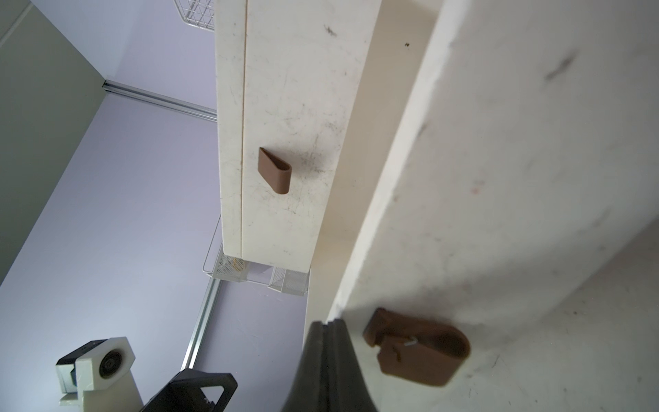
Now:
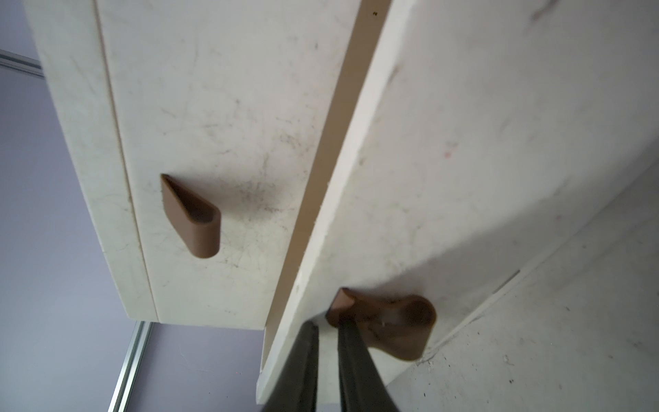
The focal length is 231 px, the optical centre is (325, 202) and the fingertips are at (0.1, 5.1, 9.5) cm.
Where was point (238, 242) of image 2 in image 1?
[297, 194]
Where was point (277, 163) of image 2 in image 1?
[323, 140]
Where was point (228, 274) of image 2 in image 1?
[289, 219]
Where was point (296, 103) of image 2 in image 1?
[334, 104]
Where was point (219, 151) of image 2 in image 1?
[291, 133]
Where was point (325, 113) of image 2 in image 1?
[351, 109]
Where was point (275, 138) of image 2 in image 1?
[322, 125]
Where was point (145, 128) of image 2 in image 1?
[256, 121]
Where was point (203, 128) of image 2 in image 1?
[284, 120]
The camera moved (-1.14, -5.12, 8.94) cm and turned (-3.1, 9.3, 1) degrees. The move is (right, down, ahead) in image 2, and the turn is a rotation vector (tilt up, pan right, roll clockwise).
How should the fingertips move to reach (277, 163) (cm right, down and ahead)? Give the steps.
Match in image 1: (323, 140)
Lens distortion: small, but non-square pixels can throw off triangulation
Depth ≈ 9.9 cm
Right of the camera = (x - centre x) · depth / focal length = (277 - 325) · 9.9 / 231 = -2.1 cm
Down from the camera = (y - centre y) · depth / focal length = (163 - 202) · 9.9 / 231 = -1.7 cm
Offset = (right, down, depth) - fingertips = (-2.1, -1.7, 9.9) - (0.1, 5.1, 9.5) = (-2.2, -6.8, 0.4) cm
If I closed now, would that point be between the fingertips? no
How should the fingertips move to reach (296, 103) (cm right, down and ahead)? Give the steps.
Match in image 1: (334, 104)
Lens distortion: small, but non-square pixels can throw off triangulation
Depth ≈ 8.4 cm
Right of the camera ≈ -1.1 cm
Down from the camera ≈ -3.4 cm
Offset = (right, down, depth) - fingertips = (-1.1, -3.4, 8.4) - (0.1, 5.1, 9.5) = (-1.2, -8.5, -1.1) cm
If I closed now, would that point be between the fingertips? no
